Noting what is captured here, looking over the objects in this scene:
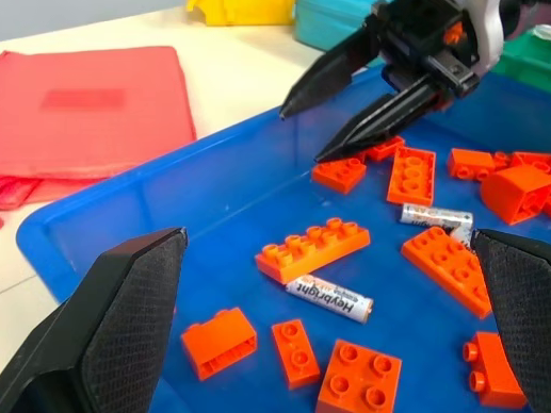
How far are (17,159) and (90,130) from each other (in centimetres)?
5.6

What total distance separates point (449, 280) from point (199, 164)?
6.16 inches

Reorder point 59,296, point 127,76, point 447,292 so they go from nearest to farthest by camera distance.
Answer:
1. point 59,296
2. point 447,292
3. point 127,76

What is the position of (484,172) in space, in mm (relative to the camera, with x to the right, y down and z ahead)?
(158, -25, 309)

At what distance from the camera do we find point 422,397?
18.9 cm

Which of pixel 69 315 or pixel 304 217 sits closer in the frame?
pixel 69 315

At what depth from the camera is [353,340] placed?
0.694 ft

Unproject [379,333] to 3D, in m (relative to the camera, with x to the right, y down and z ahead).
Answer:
(0.054, 0.066, 0.214)

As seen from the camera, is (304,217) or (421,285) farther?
(304,217)

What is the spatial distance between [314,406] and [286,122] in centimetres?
17.2

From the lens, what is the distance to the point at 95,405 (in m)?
0.059

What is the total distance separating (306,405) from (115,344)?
0.473 feet

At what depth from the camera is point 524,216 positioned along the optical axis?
11.10 inches

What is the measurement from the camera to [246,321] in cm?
20.3

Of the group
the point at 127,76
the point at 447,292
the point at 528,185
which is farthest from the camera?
the point at 127,76

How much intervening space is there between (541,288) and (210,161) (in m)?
0.200

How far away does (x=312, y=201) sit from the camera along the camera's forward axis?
0.958 ft

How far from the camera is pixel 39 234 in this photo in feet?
0.595

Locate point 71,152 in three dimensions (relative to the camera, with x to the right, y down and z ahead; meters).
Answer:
(-0.146, -0.039, 0.304)

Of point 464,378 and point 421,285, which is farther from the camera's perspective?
point 421,285

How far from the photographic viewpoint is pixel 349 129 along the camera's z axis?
0.227 m

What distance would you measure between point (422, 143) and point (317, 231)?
0.163m

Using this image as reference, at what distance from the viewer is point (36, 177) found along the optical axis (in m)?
0.283
